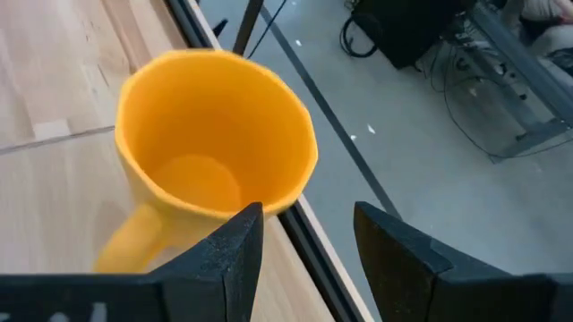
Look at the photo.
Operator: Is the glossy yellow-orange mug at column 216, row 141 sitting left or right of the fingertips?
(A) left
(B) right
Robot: (A)
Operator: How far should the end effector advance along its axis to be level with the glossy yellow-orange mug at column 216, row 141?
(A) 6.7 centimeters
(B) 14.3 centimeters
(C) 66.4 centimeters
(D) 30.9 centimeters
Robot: (A)
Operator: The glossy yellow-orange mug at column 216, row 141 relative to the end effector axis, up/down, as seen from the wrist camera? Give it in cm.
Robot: up by 0.7 centimeters
